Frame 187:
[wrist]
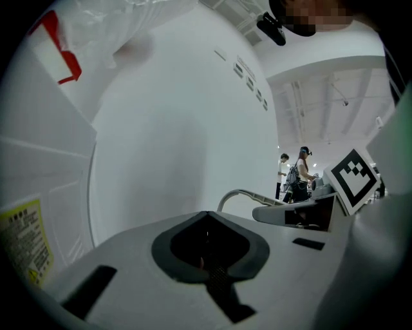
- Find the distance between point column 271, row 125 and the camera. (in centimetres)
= 76.1
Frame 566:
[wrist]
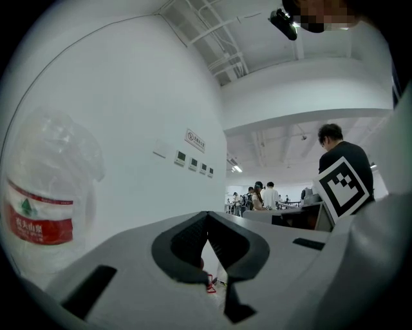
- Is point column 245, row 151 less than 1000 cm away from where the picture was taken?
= yep
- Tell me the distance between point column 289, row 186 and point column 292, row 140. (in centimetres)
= 217.8
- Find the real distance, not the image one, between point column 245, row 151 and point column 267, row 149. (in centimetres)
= 101.5
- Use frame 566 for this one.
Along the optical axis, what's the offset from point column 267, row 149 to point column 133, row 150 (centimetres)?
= -330.8
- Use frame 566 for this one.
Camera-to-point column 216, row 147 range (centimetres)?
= 113.7
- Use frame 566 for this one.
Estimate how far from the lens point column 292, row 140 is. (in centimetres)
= 276.7
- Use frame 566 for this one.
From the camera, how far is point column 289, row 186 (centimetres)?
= 358.9
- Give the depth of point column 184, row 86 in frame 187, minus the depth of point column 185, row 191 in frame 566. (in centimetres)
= -42.2
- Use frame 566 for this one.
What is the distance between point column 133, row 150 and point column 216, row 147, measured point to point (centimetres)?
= 88.5
